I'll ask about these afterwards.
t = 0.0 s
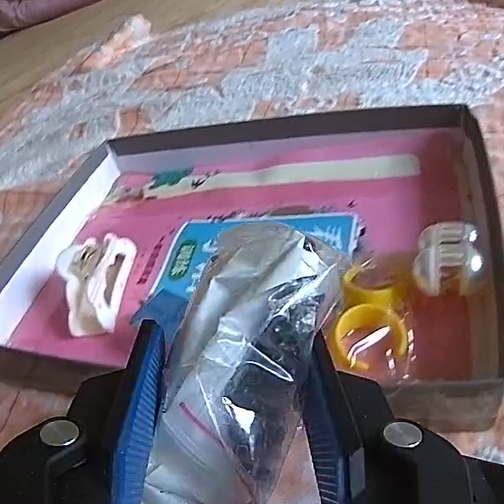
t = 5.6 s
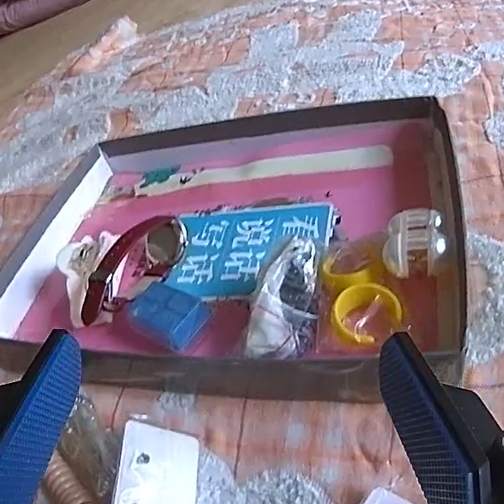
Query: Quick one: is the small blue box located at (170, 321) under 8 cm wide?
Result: Yes.
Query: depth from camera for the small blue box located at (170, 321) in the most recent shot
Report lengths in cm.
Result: The camera is 27.6 cm from the small blue box located at (170, 321) in the most recent shot.
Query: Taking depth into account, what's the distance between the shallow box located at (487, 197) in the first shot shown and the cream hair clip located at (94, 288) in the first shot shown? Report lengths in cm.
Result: approx 23.4 cm
